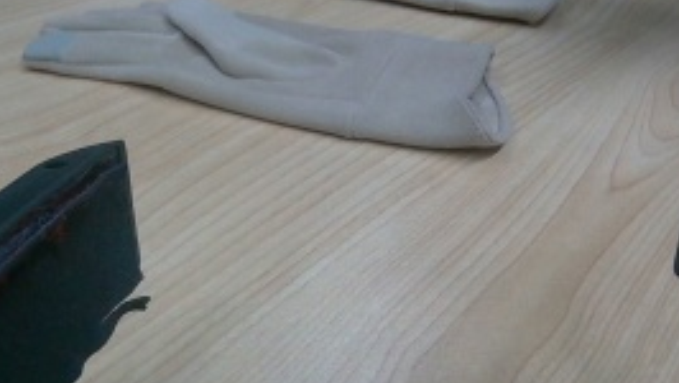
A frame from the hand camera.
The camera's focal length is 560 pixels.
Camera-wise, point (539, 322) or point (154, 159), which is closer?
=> point (539, 322)
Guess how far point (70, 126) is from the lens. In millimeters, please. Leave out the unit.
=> 242
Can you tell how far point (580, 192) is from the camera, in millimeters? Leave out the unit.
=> 202
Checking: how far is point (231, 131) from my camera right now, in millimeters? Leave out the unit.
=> 238
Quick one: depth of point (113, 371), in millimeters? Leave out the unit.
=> 150
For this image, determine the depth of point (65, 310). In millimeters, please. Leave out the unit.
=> 74
